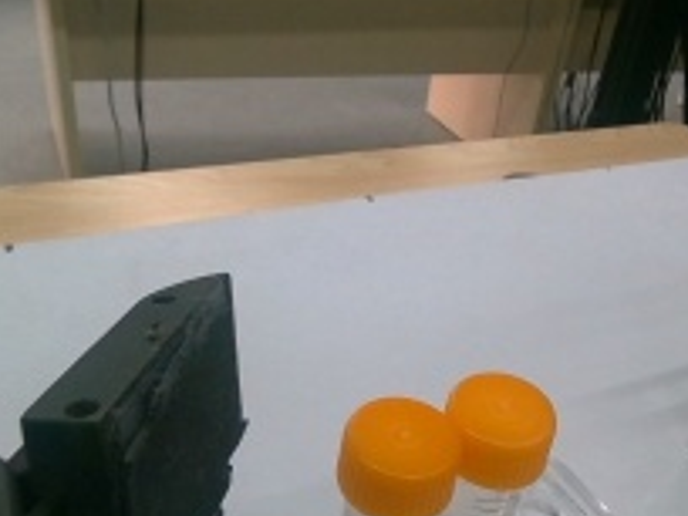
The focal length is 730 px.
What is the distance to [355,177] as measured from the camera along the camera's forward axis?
51.4 cm

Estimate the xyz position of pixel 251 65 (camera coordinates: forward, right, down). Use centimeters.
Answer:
(158.6, -18.8, -40.0)

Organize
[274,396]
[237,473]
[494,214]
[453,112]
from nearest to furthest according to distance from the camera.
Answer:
[237,473] → [274,396] → [494,214] → [453,112]

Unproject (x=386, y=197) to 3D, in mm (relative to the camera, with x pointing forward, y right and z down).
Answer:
(455, 27, -37)

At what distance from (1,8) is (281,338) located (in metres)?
3.088

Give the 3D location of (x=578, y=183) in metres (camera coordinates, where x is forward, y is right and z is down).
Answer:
(0.503, 0.165, -0.052)

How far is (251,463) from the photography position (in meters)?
0.269

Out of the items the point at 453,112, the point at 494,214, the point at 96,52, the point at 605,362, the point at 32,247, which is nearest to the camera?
the point at 605,362

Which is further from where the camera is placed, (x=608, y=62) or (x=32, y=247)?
(x=608, y=62)

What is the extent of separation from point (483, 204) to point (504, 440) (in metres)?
0.348

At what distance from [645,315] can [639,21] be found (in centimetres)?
125.0

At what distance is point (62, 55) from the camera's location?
147.0cm

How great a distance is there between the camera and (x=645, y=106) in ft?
5.028

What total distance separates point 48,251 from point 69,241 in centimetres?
1.3

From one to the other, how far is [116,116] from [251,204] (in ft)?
4.448

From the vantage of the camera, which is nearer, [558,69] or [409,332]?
[409,332]

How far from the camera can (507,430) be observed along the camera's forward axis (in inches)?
5.00

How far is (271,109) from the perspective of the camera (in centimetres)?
233.1

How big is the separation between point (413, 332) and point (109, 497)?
0.281 metres

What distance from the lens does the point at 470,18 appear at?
5.530ft

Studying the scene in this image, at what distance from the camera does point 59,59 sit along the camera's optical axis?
147.2 centimetres

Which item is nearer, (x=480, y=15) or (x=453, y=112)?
(x=480, y=15)

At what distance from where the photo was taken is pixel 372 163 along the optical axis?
0.539m
